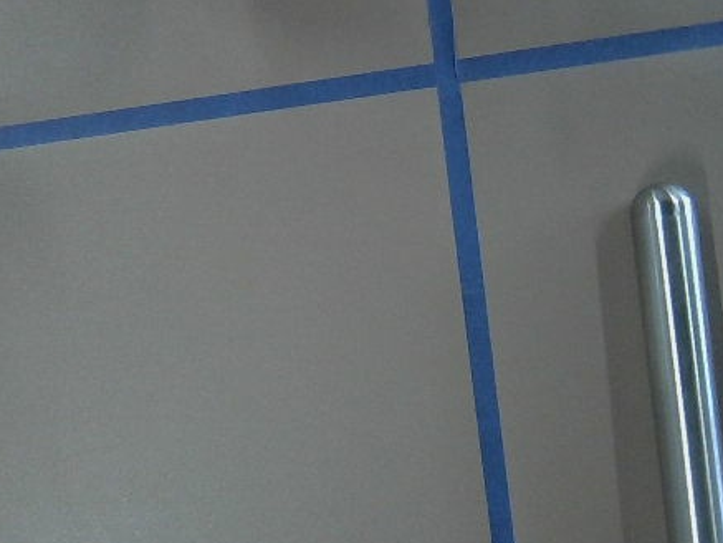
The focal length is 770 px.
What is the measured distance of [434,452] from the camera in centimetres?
34.1

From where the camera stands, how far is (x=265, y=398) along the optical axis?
340 mm

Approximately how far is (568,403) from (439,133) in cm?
12.9

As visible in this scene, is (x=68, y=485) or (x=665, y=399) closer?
(x=665, y=399)

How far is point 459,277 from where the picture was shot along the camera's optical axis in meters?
0.334

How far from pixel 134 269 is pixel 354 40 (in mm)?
138

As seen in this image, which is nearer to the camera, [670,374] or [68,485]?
[670,374]

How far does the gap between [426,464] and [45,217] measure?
7.91 inches

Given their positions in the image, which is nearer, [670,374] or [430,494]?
[670,374]

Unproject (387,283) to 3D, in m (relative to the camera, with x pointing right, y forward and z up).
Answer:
(0.011, 0.335, -0.005)

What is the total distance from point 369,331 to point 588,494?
0.118 m

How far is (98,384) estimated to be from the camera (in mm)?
341

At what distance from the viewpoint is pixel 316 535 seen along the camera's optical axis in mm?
345

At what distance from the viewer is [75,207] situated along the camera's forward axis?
0.335m

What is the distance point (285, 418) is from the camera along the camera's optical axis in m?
0.341

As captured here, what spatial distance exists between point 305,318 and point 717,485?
18.2 centimetres

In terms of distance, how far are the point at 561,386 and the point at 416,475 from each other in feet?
0.244

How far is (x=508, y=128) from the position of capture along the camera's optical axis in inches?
12.92

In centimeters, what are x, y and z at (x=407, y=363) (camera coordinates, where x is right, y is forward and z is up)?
(2.0, 33.7, -4.0)

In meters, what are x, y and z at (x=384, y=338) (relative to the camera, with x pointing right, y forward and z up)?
(0.010, 0.337, -0.029)

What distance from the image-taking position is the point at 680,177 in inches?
12.95
